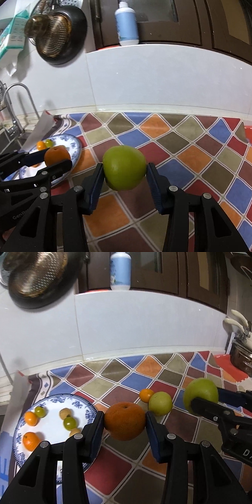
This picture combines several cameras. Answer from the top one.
**Question:** What is the Euclidean distance between the big green apple @ (125,167) and the point at (109,200)?
**Answer:** 13.2 cm.

**Question:** How far back from the lens is the big green apple @ (125,167)?
**Answer:** 9.8 cm.

**Question:** From the camera's point of view, which is nearer: the point at (155,74) or the point at (217,198)?
**Answer:** The point at (217,198).

**Question:** Please compute the straight-line distance between the point at (39,81) and the point at (83,145).
**Answer:** 36.3 cm.

**Question:** How far back from the lens is the point at (39,81)?
**Answer:** 39.1 cm.

